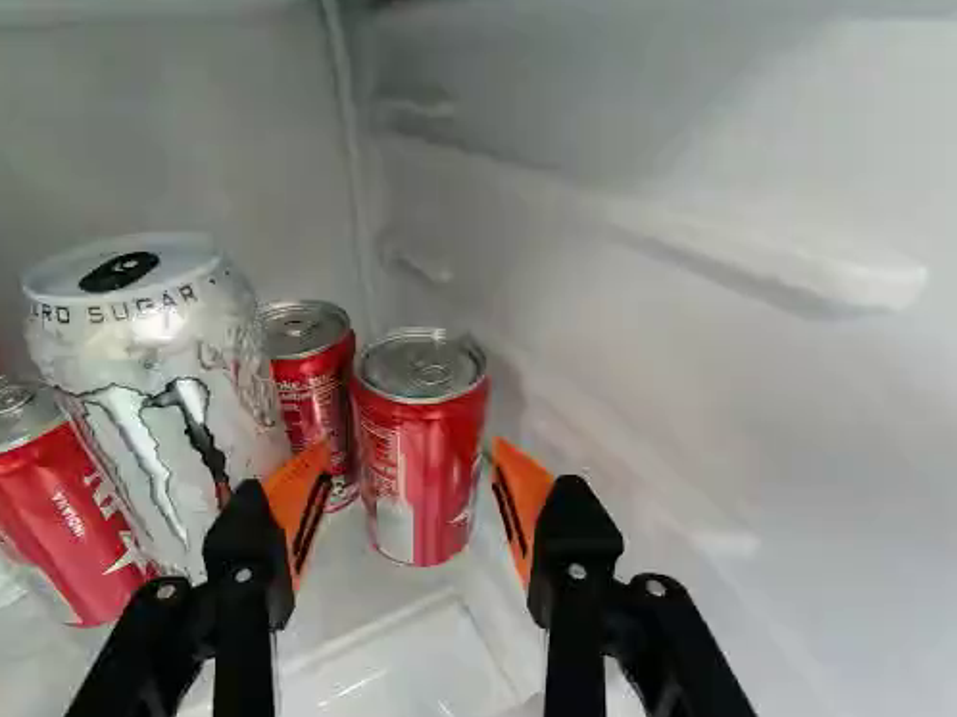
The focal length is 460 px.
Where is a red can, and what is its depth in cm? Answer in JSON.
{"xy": [419, 379], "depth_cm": 17.7}
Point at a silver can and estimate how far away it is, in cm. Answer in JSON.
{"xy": [143, 329], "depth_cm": 11.8}
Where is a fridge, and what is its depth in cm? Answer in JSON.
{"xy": [671, 148], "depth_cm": 12.8}
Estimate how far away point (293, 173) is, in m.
0.302
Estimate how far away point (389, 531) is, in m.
0.209
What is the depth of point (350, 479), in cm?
24.6
